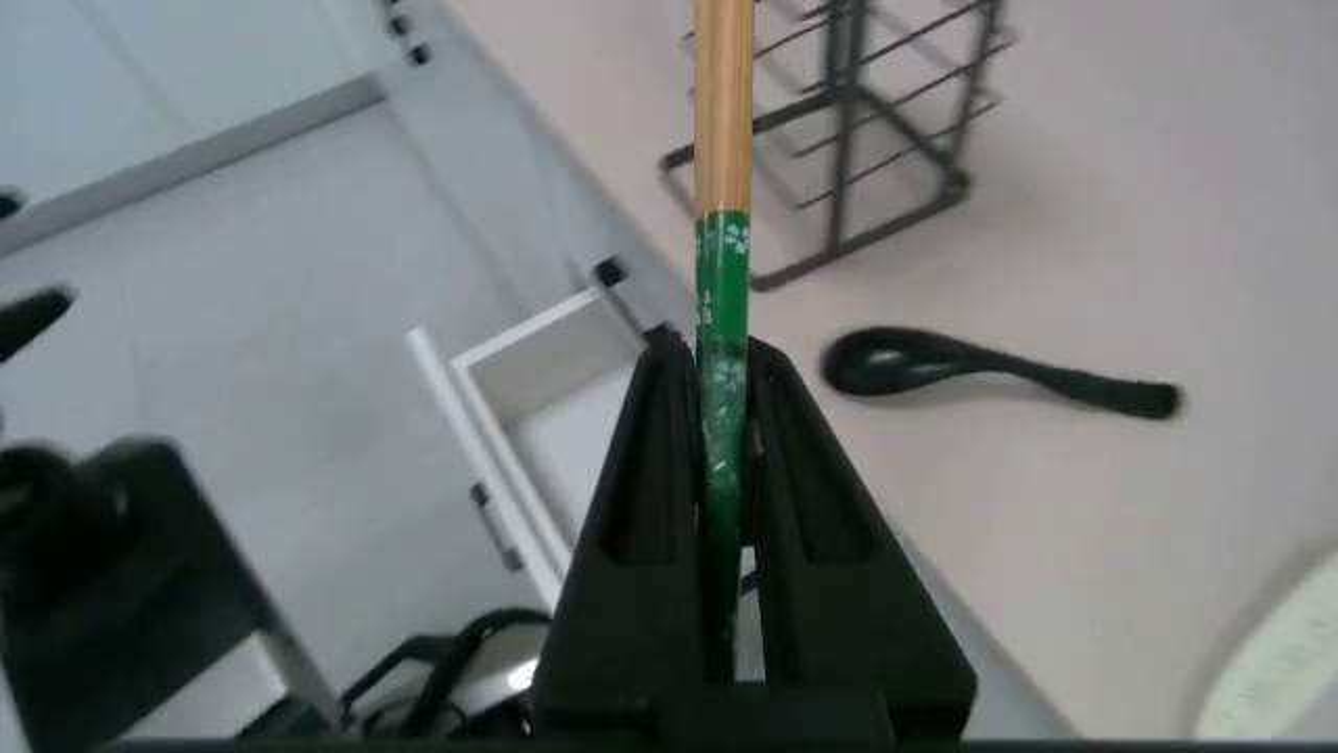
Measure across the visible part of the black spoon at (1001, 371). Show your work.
Physical span ≈ 16.1 cm
Edges: (822, 357), (1174, 385)
Apparent span = sqrt((1174 - 822)^2 + (385 - 357)^2) = 353 px
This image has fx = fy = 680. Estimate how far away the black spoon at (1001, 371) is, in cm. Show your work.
Depth = focal length * physical span / apparent span = 680 * 16.1 / 353 = 31.0 cm
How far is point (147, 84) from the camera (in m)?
1.439
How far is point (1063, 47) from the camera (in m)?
0.468
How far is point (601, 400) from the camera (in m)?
0.802
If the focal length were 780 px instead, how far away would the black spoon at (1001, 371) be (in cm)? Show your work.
Depth = focal length * physical span / apparent span = 780 * 16.1 / 353 = 35.6 cm
